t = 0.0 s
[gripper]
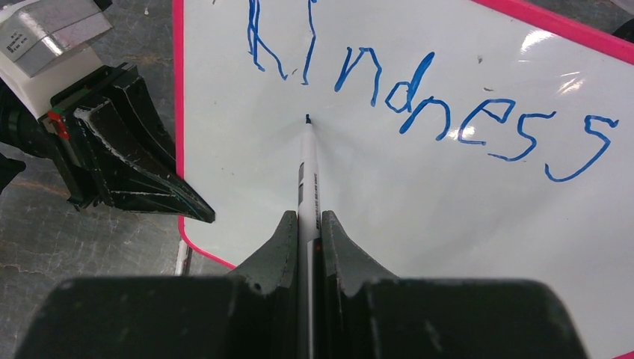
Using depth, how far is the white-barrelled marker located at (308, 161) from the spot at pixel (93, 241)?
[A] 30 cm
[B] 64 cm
A
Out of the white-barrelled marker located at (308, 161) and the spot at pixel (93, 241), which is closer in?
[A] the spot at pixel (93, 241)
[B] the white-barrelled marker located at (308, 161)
B
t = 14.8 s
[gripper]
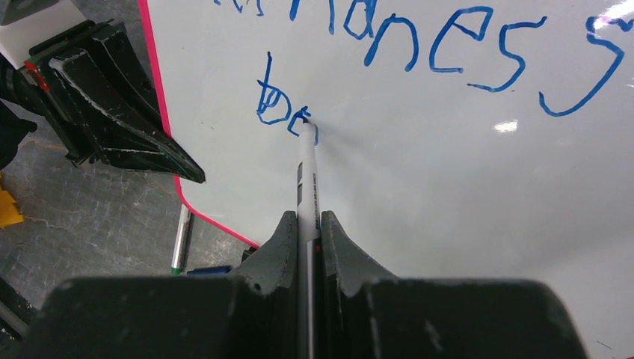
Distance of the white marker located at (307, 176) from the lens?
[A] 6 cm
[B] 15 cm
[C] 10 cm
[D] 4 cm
B
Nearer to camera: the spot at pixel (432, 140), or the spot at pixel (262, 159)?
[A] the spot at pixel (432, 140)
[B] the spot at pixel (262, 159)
A
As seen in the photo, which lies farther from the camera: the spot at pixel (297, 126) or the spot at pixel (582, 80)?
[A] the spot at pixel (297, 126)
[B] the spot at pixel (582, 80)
A
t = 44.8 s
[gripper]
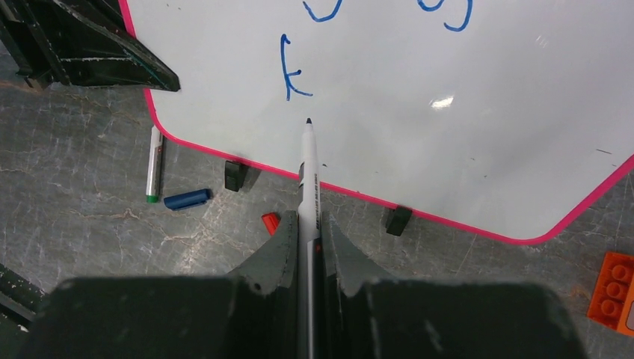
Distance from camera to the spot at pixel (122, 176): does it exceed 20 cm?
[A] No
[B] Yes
B
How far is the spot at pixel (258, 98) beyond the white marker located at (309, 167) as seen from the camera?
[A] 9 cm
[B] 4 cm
A
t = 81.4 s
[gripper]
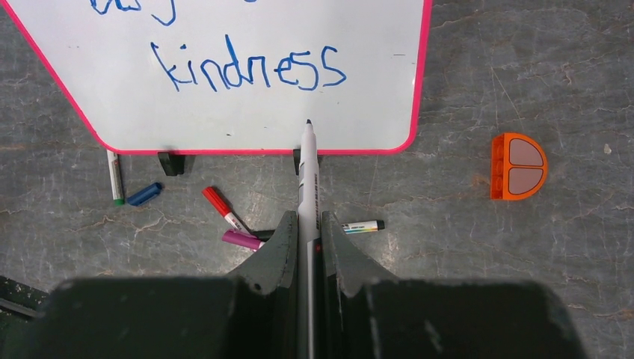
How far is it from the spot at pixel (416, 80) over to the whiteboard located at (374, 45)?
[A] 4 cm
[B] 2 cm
A
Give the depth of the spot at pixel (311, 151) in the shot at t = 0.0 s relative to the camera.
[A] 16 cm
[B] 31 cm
A
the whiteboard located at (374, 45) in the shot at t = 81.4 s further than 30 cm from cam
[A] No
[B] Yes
A
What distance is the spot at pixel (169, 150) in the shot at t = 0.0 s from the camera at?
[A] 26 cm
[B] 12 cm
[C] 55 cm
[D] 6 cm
A
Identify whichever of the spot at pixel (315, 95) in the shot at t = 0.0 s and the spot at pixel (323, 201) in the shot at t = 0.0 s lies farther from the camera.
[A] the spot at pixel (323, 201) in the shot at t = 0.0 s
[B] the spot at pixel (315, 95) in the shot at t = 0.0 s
A
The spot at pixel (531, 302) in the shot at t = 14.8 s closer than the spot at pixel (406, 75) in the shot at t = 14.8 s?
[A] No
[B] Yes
B
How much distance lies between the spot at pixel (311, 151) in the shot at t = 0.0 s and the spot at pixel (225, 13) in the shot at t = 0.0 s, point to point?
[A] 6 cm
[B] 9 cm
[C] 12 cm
B
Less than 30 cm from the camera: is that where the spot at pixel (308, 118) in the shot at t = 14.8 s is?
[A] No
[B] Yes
B
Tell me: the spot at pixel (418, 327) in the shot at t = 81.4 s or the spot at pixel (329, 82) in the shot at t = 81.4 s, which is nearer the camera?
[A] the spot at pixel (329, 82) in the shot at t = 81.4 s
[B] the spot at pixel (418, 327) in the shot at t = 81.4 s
B
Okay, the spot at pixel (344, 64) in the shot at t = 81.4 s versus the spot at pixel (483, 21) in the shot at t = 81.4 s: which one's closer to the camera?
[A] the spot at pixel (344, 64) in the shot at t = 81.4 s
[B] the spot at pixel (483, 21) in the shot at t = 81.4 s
A
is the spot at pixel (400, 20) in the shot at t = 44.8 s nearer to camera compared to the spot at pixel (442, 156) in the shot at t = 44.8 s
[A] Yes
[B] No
A
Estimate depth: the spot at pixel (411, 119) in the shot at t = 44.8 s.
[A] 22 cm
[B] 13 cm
A
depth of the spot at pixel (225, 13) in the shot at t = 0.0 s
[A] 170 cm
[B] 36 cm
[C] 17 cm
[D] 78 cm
C
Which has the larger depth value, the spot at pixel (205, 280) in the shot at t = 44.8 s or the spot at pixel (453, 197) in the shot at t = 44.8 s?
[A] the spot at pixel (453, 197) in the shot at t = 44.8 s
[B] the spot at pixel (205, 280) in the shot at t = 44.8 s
A
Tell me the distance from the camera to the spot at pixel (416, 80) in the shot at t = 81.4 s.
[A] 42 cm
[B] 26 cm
B
